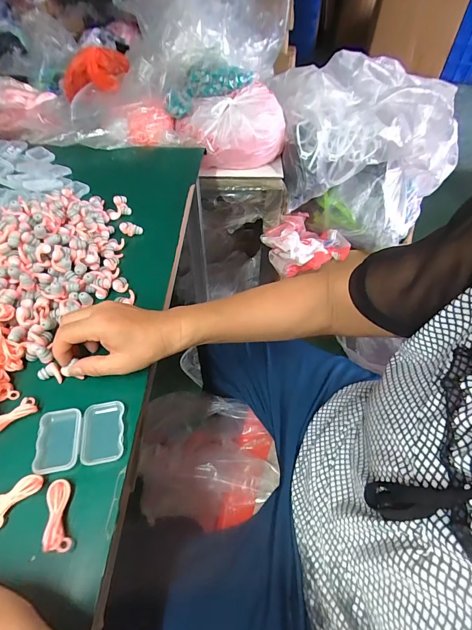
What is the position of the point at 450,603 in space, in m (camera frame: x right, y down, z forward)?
(0.122, 0.164, 0.190)

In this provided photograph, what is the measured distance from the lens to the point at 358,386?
0.453 m

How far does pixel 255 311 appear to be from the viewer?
1.211 feet

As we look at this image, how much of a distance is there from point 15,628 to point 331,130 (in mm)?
898

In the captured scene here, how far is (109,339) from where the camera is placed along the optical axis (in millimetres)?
317

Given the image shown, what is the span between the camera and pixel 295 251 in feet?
2.762

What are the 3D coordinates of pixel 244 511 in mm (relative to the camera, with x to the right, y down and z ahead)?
(12, 284, 484)

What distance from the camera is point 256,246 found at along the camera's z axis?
135.3 centimetres

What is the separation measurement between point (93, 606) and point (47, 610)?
34mm

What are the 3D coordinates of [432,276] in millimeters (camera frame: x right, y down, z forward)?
(159, -31, 271)

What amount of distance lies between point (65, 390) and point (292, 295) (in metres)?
0.256

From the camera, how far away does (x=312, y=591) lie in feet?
1.070

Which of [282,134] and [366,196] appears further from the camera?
[366,196]

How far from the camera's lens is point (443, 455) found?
0.226 meters

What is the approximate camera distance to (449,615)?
0.189m

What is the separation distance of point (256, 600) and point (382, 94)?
3.401 feet

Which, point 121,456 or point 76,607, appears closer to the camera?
point 76,607

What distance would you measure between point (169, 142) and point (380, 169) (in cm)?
53.1

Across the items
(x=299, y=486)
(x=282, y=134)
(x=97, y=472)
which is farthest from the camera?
(x=282, y=134)

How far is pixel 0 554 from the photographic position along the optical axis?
0.258m

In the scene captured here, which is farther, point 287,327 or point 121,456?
point 287,327

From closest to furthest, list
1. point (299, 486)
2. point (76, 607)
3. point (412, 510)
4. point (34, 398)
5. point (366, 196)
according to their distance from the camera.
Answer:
point (412, 510) < point (76, 607) < point (34, 398) < point (299, 486) < point (366, 196)

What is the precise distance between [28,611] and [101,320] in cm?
20.6
